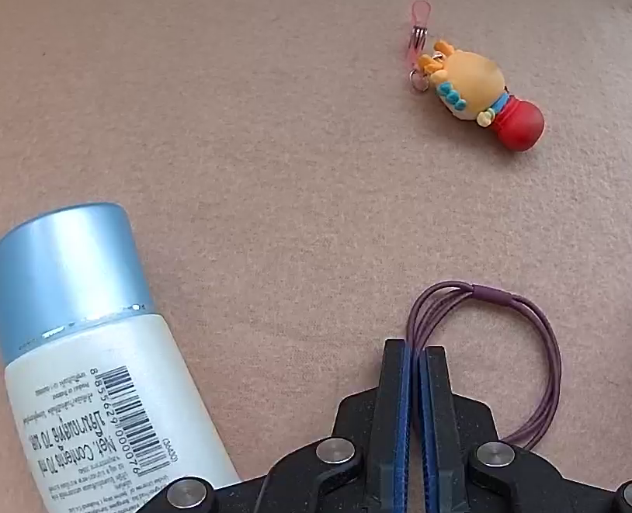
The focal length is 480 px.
Q1. From this vantage point, how far off is point (x=235, y=439)?
A1. 0.115 m

Q2. How far away from the viewer does point (x=106, y=215) sit?
A2. 0.106 m

Q3. checking depth order, point (x=323, y=378) or point (x=546, y=228) nearer the camera?
A3. point (x=323, y=378)

Q4. Compare point (x=21, y=227) with point (x=435, y=303): which one is closer to the camera?
A4. point (x=21, y=227)

Q5. What's the camera's distance to point (x=544, y=317)?
A5. 0.135 m

